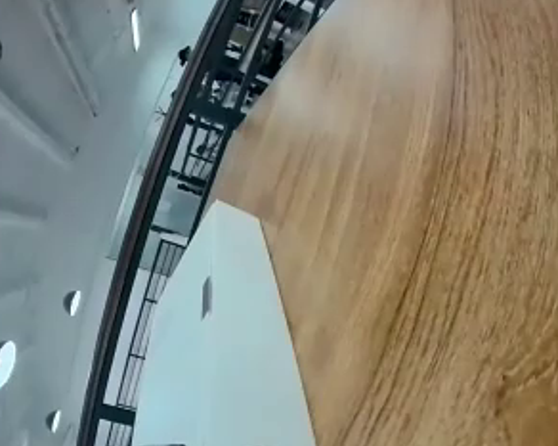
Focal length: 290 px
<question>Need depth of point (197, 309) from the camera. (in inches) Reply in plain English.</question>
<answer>The camera is separated from point (197, 309) by 7.3 in.</answer>
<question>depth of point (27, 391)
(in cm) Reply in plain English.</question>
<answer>Point (27, 391) lies at roughly 386.1 cm from the camera.</answer>
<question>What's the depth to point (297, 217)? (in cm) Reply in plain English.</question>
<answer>Point (297, 217) appears at a camera distance of 26.3 cm.</answer>
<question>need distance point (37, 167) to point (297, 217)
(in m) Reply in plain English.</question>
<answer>The 3D distance between point (37, 167) and point (297, 217) comes to 5.990 m.</answer>
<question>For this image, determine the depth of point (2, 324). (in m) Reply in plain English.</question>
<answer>The z-distance from the camera to point (2, 324) is 3.468 m.</answer>
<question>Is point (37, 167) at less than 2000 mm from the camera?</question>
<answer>Nope</answer>
